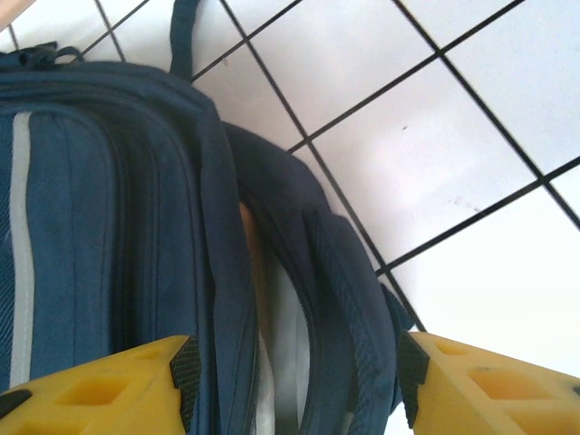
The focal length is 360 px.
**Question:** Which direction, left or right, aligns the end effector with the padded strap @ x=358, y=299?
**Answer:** right

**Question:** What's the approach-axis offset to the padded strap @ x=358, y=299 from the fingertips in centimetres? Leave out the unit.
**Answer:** 5.6

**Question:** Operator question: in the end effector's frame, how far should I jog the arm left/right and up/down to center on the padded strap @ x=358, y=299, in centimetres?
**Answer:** 2.8 to the right, 2.8 down

